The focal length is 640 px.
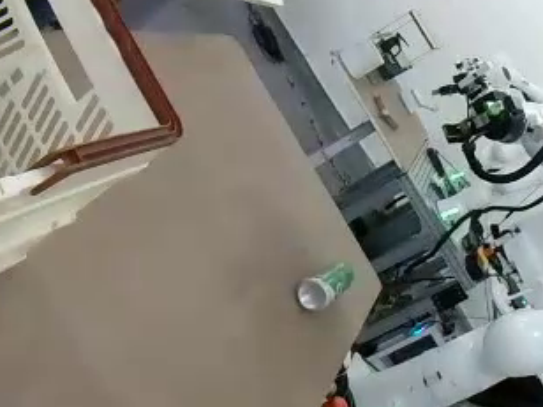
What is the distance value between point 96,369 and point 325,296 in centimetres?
46.3

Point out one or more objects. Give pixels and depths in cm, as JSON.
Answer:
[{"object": "basket", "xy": [66, 162], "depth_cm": 33.0}]

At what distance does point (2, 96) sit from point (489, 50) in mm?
4289

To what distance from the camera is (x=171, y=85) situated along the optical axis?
0.945m

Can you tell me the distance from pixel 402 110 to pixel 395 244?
0.746m

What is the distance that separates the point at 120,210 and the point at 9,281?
7.84 inches

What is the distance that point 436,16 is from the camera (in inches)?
173.39

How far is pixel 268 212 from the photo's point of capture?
1006mm

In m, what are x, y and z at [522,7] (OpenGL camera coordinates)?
(1.714, 1.412, -4.100)

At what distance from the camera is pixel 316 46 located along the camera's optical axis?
15.993 feet

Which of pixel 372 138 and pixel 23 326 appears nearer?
pixel 23 326

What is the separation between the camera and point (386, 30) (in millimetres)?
2830

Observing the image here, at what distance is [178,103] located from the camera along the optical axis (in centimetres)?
93.9

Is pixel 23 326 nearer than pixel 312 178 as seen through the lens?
Yes

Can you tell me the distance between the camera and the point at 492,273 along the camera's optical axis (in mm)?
2949

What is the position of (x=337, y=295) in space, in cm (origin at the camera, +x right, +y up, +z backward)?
(11.1, -15.4, -106.4)

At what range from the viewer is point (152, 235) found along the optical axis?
28.53 inches

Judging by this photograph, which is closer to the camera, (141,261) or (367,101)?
(141,261)
